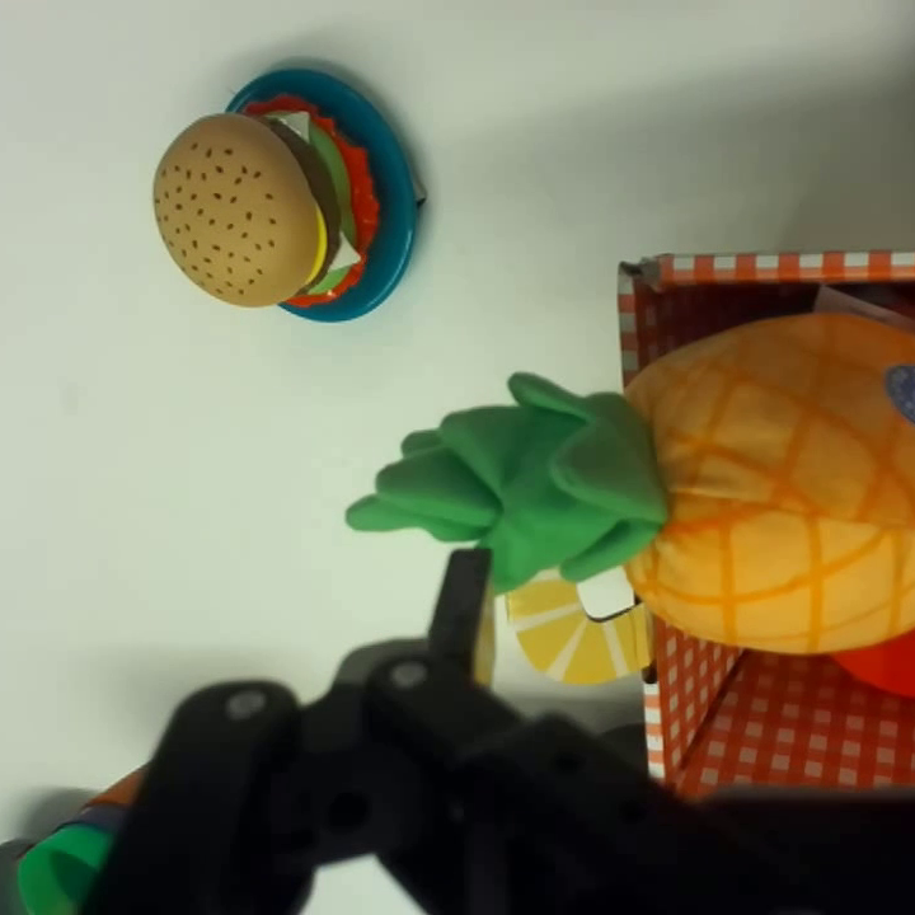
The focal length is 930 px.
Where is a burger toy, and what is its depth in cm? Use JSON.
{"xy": [286, 198], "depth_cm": 32.0}
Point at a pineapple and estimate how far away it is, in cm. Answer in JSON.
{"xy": [784, 481], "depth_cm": 19.2}
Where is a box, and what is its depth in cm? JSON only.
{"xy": [761, 719], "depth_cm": 34.0}
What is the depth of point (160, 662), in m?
0.526
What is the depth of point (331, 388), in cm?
41.1
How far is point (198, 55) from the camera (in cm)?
37.4
